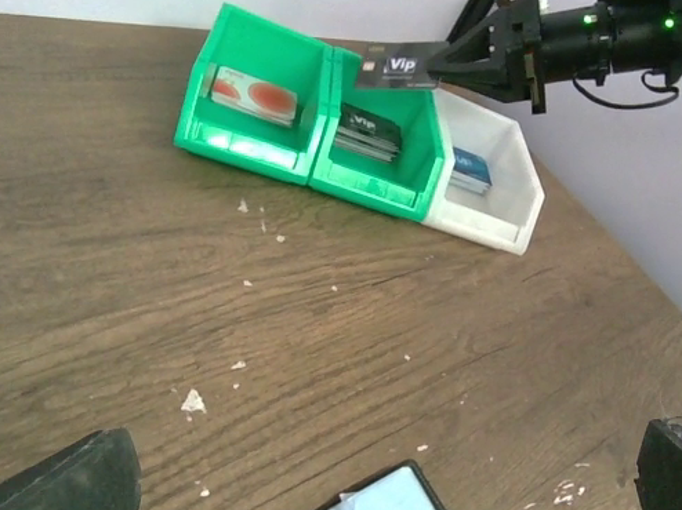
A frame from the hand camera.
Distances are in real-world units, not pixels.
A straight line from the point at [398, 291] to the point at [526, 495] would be 20.1 cm long.
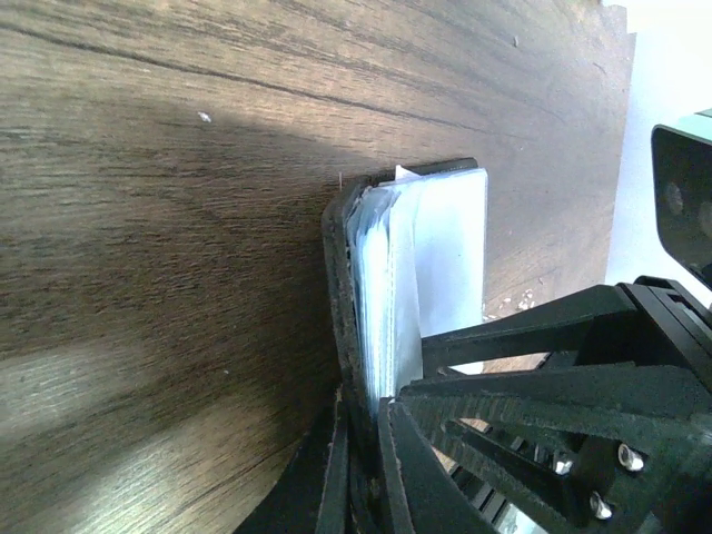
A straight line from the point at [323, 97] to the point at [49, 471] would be 10.4 cm long.
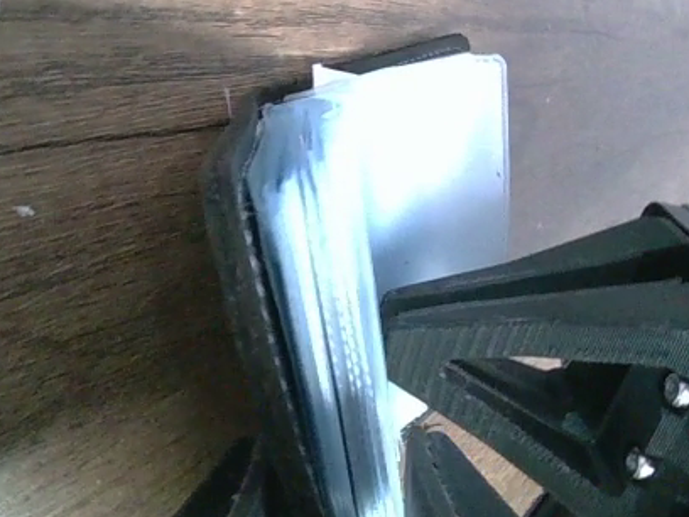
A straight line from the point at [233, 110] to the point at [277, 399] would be 6.0 cm long.
